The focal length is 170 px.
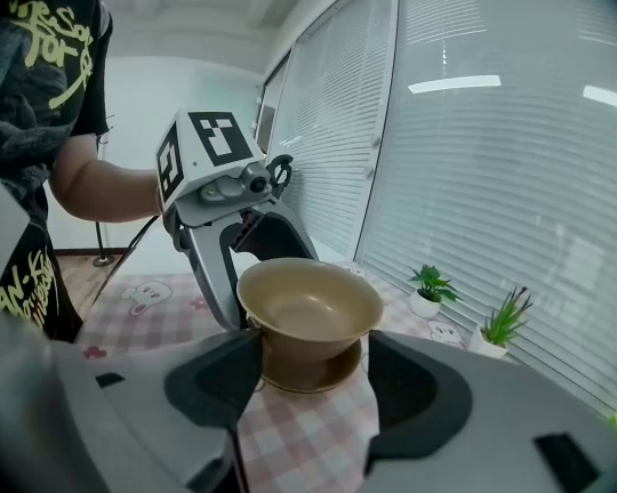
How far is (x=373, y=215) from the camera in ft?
1.646

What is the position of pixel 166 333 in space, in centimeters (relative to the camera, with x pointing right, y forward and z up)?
(-18.8, 17.6, -11.4)

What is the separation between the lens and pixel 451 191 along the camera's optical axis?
31.1 cm

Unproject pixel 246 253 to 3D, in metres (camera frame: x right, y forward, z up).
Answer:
(-0.174, 0.469, -0.021)

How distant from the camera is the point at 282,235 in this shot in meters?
0.207

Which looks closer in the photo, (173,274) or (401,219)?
(173,274)

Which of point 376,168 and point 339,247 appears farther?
point 339,247

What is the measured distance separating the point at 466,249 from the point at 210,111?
480mm

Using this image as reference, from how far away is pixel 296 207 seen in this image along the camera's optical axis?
3.068 ft

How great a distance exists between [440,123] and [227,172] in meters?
0.491

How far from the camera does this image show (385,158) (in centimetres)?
45.0

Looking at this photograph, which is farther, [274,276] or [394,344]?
[274,276]

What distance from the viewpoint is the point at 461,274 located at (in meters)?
0.300

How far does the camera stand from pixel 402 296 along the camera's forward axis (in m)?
0.370

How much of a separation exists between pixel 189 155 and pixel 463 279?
19.22 inches

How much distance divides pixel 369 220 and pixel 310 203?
0.377m

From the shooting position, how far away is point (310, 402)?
0.456 feet

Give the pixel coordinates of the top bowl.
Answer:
(309,298)

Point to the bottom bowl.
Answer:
[306, 372]
